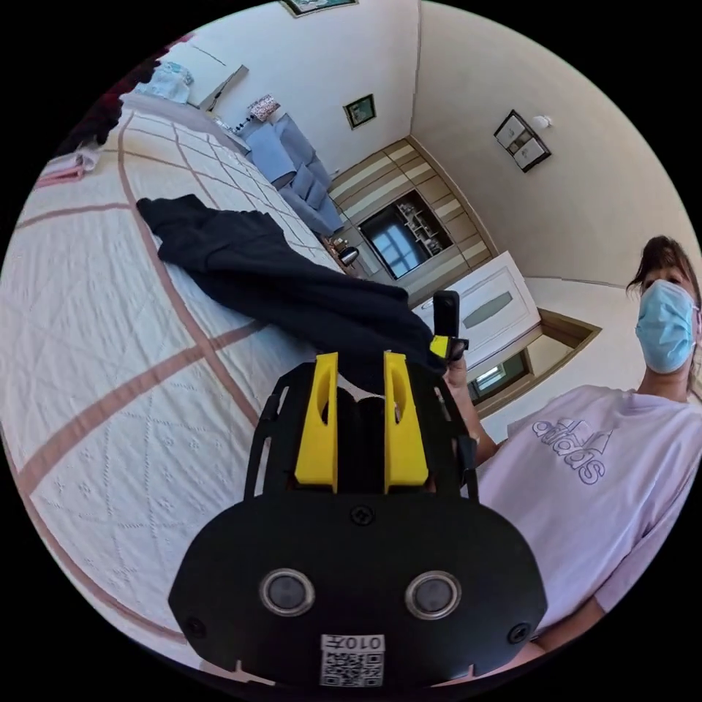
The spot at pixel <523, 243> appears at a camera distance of 2.32 metres.
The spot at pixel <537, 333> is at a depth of 1.96 metres.
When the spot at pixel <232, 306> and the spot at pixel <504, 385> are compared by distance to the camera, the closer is the spot at pixel <232, 306>.
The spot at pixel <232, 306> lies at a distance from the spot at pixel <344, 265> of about 2.48 metres.
